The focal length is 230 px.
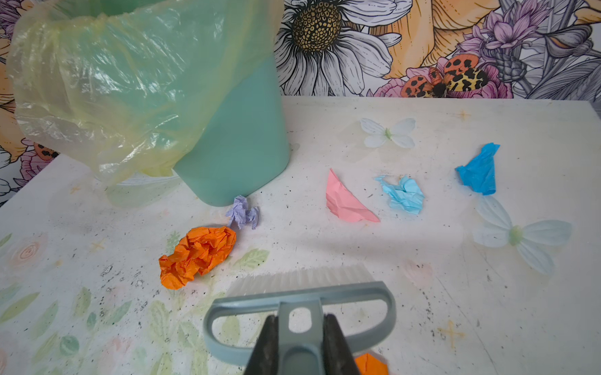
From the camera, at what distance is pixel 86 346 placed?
0.962ft

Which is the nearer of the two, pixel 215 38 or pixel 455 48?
pixel 215 38

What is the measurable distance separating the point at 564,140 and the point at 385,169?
286mm

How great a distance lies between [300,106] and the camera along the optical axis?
53.9cm

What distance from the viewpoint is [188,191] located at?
43.1 centimetres

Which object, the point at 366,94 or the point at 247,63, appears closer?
the point at 247,63

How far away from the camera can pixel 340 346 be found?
0.067 m

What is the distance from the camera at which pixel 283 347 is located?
0.232ft

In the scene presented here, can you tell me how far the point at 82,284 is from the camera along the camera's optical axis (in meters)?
0.349

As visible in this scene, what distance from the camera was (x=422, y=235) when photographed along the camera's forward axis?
1.029ft

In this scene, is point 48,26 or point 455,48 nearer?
point 48,26

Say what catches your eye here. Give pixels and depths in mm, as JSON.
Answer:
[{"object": "brush", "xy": [299, 292], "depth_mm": 99}, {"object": "green bag-lined bin", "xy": [235, 140], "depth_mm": 314}]

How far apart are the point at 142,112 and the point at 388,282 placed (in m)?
0.308

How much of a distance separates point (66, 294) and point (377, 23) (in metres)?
0.668

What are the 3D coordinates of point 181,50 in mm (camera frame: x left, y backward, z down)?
(93, -185, -101)

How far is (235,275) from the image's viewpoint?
0.322 m

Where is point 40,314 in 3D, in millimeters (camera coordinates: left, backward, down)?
(382, -329, 174)

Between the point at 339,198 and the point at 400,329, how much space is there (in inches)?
7.23
